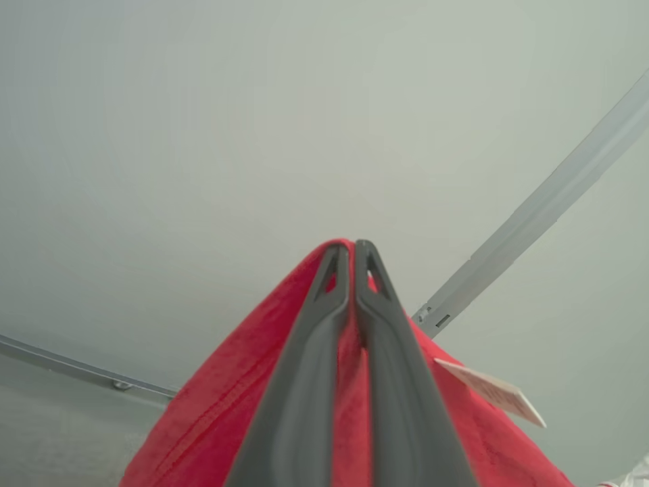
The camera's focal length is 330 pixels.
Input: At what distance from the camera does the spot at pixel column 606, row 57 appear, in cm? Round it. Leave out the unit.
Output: 38
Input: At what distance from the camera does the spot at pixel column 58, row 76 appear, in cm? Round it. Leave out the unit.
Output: 38
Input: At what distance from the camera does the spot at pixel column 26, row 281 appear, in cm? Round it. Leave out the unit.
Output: 53
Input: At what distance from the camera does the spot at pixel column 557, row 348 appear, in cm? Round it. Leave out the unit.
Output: 66
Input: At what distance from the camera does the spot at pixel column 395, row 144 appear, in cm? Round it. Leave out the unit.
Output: 44
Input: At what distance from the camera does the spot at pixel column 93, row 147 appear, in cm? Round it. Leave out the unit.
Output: 43
